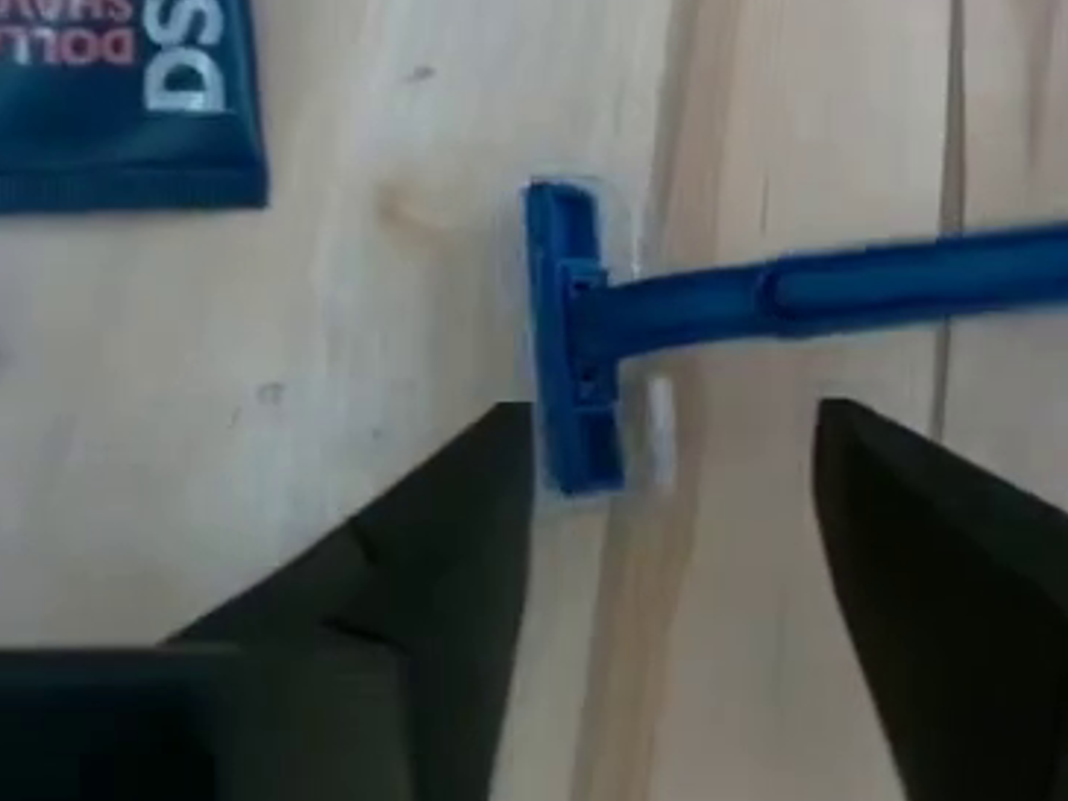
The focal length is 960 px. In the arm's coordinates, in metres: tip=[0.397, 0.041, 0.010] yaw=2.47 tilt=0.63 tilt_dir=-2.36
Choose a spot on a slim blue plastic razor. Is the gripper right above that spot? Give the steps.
Slim blue plastic razor: at (902, 291)
Spot straight below the gripper: (671, 468)
Offset right in the picture: about 0.022 m
Offset up in the picture: about 0.016 m
Picture right, in the arm's axes = (cos(yaw), sin(yaw)) = (cos(2.47), sin(2.47)) = (-0.783, 0.622)
Picture up, in the arm's axes = (-sin(yaw), cos(yaw)) = (-0.622, -0.783)
Move = offset right * picture right + offset up * picture up = 0.022 * (-0.783, 0.622) + 0.016 * (-0.622, -0.783) = (-0.027, 0.001) m
Target = tip + move = (0.397, 0.041) + (-0.027, 0.001) = (0.370, 0.042) m
Length of the move = sqrt((-0.027)^2 + 0.001^2) = 0.027 m
Lined up (within 0.02 m)? 0.027 >= 0.02, so no
